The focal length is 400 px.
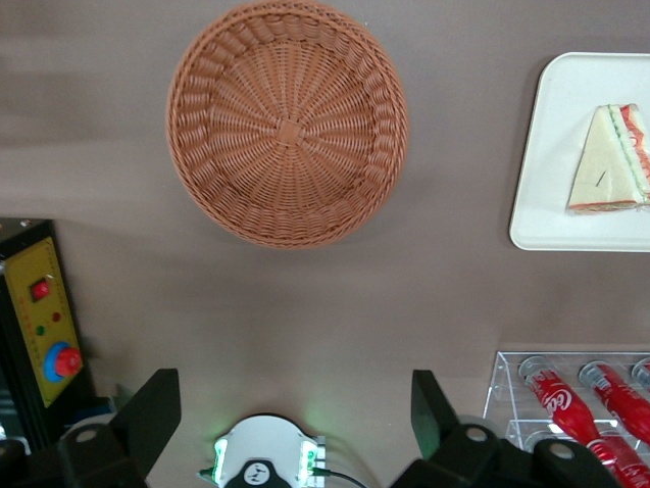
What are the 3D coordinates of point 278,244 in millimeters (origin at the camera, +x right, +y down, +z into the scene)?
(-63, 1, 535)

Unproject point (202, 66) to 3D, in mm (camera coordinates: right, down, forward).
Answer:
(-143, -207, 464)

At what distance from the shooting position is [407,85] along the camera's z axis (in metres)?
0.513

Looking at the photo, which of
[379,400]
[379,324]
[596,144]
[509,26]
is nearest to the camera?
[509,26]

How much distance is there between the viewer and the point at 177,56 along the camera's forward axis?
1.648 ft

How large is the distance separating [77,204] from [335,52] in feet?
1.381

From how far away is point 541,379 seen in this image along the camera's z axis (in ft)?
2.067

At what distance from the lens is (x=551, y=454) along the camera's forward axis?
0.093 metres

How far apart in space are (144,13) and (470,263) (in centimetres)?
55.6

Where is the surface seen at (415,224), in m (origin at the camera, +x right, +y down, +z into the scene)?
(0.134, -0.029, 0.582)

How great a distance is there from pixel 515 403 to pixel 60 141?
83.4cm

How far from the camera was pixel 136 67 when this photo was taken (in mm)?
508

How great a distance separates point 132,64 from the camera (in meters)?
0.506

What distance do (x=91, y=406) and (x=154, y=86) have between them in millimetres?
544

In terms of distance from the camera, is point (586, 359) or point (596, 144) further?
point (586, 359)

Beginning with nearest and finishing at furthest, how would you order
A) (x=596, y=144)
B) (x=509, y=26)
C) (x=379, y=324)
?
(x=509, y=26) < (x=596, y=144) < (x=379, y=324)

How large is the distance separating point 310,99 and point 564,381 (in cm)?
62.5

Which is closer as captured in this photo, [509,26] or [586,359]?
[509,26]

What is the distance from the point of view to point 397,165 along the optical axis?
490 millimetres

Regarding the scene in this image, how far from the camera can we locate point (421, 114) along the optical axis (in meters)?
0.526

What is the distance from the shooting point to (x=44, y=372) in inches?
22.10

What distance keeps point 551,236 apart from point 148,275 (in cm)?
61.5

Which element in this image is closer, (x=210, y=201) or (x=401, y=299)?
(x=210, y=201)
